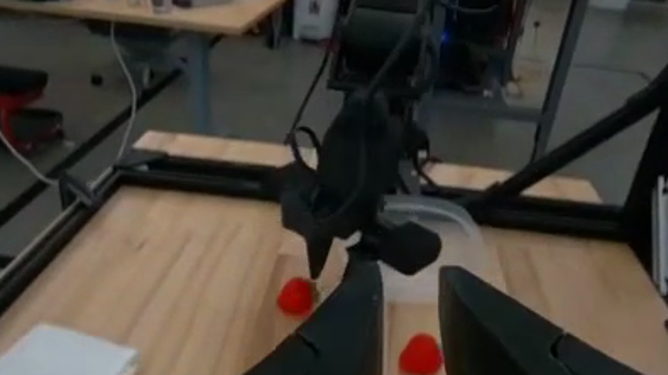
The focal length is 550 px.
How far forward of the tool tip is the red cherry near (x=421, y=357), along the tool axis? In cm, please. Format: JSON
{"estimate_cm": 34.9}

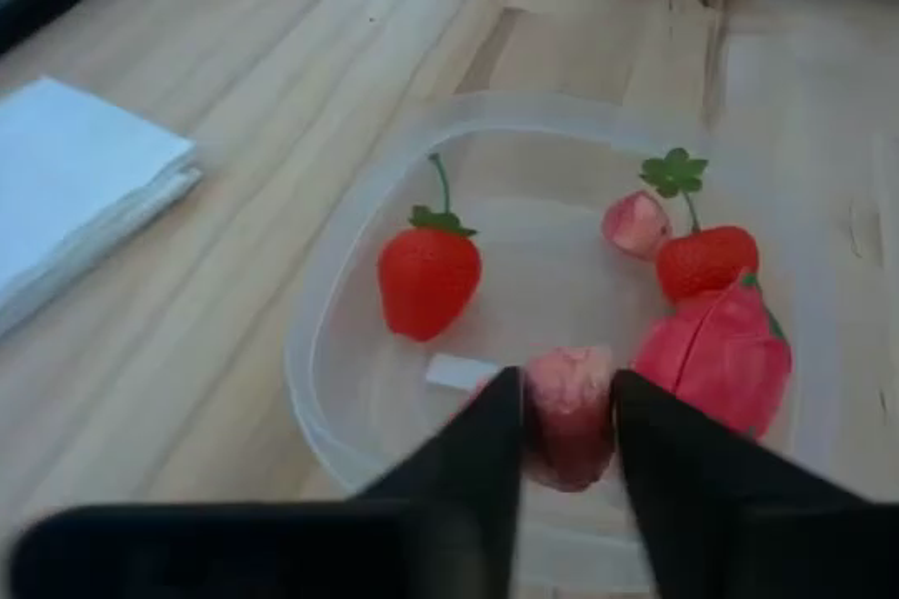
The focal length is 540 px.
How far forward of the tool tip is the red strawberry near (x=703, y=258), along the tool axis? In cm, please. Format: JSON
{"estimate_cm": 9.9}

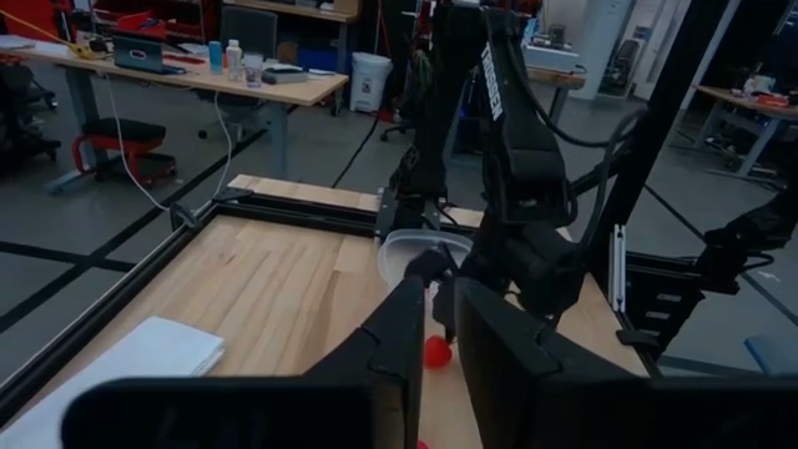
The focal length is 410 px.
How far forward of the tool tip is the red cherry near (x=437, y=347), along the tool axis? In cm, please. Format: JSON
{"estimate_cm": 33.9}

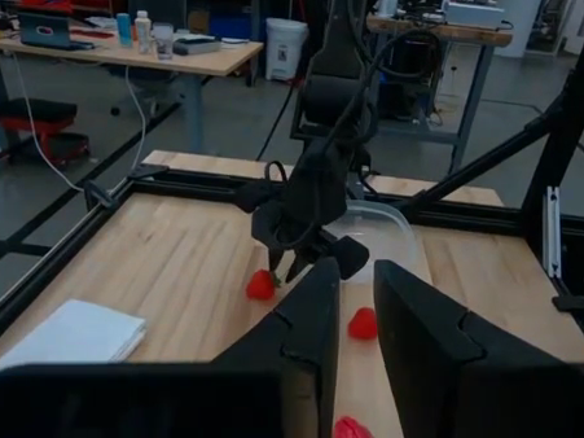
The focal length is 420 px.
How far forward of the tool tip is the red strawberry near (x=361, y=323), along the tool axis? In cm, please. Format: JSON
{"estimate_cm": 34.5}

